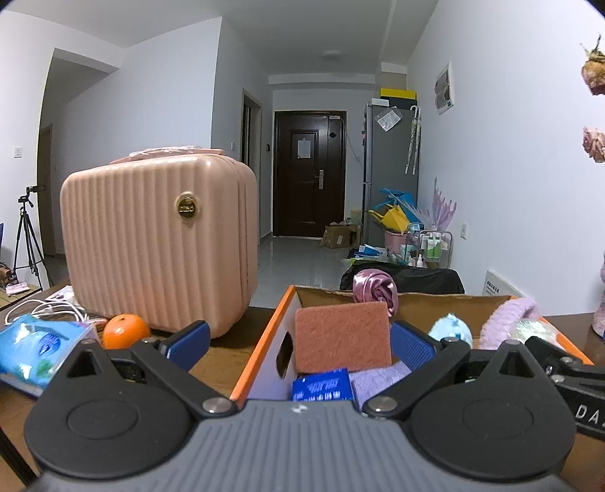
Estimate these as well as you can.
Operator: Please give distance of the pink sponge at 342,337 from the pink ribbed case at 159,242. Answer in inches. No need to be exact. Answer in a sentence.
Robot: The segment joining the pink sponge at 342,337 and the pink ribbed case at 159,242 has a length of 9 in.
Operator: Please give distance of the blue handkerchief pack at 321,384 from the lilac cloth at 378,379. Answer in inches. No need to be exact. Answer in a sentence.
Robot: The segment joining the blue handkerchief pack at 321,384 and the lilac cloth at 378,379 has a length of 2 in.
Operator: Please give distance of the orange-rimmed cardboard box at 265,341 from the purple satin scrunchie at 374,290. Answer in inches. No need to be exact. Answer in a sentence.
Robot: The segment joining the orange-rimmed cardboard box at 265,341 and the purple satin scrunchie at 374,290 has a length of 6 in.
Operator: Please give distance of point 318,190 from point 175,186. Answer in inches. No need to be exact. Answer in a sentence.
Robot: The segment joining point 318,190 and point 175,186 has a length of 174 in.
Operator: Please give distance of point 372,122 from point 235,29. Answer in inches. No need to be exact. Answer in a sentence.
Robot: The segment joining point 372,122 and point 235,29 has a length of 73 in.
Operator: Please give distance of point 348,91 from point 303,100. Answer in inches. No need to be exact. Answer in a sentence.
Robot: The segment joining point 348,91 and point 303,100 has a length of 29 in.
